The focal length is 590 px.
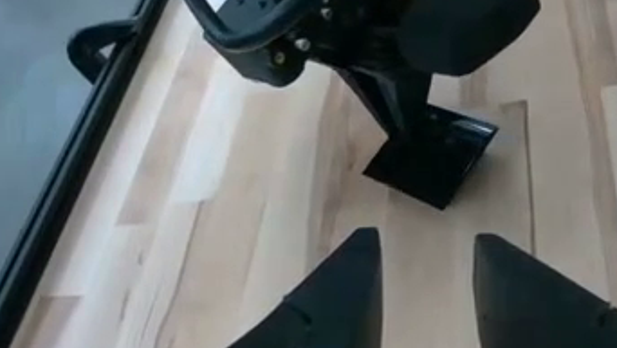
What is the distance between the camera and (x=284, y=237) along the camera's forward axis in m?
0.379

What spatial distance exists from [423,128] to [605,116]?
0.107 m

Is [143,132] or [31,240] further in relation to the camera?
[143,132]

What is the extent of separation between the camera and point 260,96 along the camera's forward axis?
18.51 inches

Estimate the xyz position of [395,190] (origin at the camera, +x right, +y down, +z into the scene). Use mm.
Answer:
(54, 10, 352)

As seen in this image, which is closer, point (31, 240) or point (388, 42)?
point (388, 42)

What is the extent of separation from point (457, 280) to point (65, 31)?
277.7 cm

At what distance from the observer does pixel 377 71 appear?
11.99 inches

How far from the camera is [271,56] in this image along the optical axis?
10.49 inches

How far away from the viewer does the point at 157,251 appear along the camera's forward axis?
424mm

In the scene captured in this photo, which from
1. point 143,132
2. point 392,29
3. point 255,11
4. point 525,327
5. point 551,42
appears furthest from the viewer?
point 143,132

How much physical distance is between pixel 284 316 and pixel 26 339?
0.418 meters

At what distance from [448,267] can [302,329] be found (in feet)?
0.852

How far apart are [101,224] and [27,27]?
2.798 meters

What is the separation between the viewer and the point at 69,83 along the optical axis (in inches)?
96.39

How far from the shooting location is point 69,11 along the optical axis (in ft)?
9.268

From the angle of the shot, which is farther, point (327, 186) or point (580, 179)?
point (327, 186)

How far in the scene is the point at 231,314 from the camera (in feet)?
1.196

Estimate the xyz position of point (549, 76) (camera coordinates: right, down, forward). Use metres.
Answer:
(0.153, -0.062, 0.354)

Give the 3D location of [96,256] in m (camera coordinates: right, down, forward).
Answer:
(-0.153, 0.060, 0.449)

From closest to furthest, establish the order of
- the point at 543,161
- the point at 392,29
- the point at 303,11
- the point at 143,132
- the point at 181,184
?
the point at 303,11 → the point at 392,29 → the point at 543,161 → the point at 181,184 → the point at 143,132

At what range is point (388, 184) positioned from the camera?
35.5 centimetres

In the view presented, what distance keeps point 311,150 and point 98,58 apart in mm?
287
